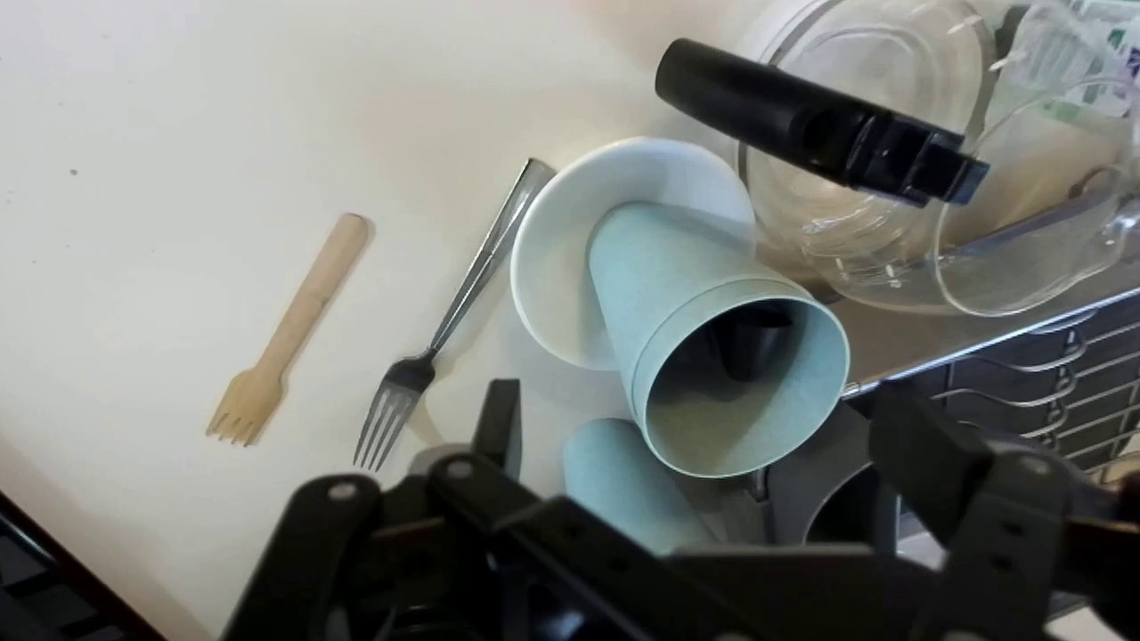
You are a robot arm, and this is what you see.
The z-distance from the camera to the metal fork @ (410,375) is 38.2 cm.
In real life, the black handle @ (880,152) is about 12.9 cm long.
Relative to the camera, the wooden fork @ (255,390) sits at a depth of 36.7 cm.
